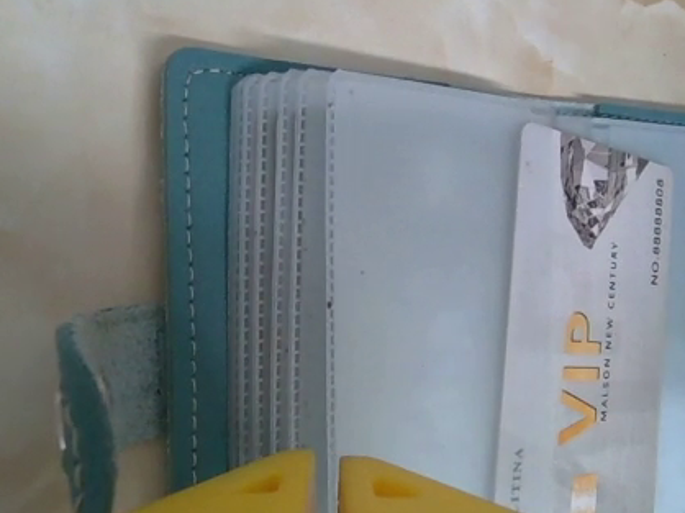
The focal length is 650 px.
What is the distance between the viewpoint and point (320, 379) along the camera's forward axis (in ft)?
0.354

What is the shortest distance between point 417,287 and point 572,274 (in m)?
0.039

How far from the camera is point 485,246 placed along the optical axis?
124mm

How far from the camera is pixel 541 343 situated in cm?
13.1

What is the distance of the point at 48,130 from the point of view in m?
0.096

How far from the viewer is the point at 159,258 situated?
0.343ft

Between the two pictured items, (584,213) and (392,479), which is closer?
(392,479)

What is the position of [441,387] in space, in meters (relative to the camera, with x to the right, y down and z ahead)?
(0.018, 0.024, 0.119)

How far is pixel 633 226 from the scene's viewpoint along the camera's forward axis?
14.6 cm

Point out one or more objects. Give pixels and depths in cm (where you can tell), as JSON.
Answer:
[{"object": "clear sleeve", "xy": [417, 295]}, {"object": "white VIP card", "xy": [589, 326], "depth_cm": 13.8}]

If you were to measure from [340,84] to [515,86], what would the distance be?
54 millimetres

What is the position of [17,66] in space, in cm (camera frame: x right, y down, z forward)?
(-4.9, -2.9, 9.4)

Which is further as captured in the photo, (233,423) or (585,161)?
(585,161)

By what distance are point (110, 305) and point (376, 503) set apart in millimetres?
52

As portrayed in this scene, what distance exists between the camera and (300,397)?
4.21 inches

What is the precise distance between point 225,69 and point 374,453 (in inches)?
2.75

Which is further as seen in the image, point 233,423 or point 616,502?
point 616,502

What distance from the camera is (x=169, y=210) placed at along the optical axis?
10.1 cm
